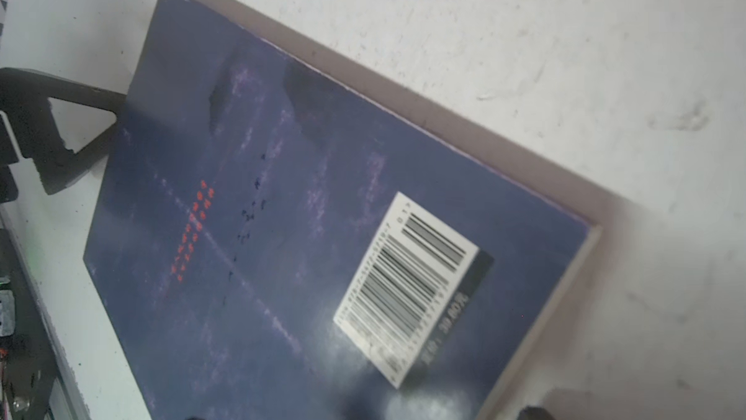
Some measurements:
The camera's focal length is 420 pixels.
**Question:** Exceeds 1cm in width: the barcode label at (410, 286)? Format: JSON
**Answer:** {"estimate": true}

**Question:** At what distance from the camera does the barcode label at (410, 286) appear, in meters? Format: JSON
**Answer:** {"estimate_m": 0.103}

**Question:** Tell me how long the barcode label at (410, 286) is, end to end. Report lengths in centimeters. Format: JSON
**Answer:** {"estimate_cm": 3.8}

